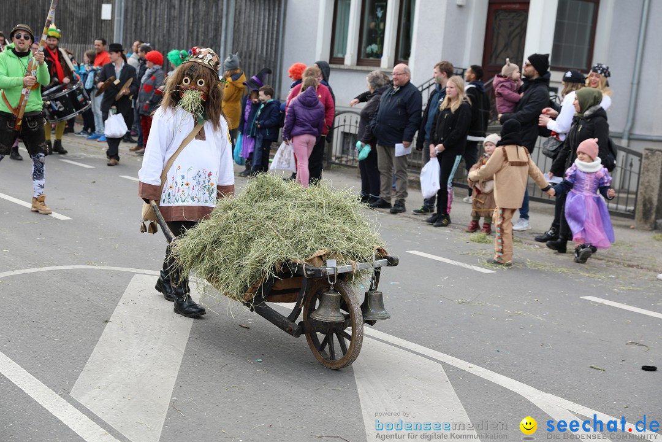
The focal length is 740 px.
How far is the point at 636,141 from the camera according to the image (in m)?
15.3

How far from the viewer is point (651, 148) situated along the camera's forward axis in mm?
10891

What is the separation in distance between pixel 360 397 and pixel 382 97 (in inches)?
301

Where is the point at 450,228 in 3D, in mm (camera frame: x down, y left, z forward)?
(108, -1692, 10516)

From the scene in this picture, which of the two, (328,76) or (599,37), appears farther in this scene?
(599,37)

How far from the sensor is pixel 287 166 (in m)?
12.3

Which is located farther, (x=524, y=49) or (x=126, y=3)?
(x=126, y=3)

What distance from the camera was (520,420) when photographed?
13.9ft

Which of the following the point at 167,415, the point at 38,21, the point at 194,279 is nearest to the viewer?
the point at 167,415

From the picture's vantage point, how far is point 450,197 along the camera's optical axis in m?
10.9

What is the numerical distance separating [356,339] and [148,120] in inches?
460

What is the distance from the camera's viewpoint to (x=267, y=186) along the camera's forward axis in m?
5.16

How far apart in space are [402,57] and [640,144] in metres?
5.89

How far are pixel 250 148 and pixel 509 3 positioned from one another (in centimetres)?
680

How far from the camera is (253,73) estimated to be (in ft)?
68.0

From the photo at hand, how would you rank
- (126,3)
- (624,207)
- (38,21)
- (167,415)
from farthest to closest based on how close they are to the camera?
1. (38,21)
2. (126,3)
3. (624,207)
4. (167,415)

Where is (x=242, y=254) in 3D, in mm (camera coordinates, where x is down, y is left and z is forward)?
(213, 565, 4750)

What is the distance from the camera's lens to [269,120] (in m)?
13.2

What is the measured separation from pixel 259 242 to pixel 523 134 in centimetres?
689

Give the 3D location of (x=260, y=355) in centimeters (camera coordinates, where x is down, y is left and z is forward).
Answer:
(90, 48, 500)

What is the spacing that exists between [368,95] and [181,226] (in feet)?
24.4

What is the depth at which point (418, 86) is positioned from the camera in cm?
1659
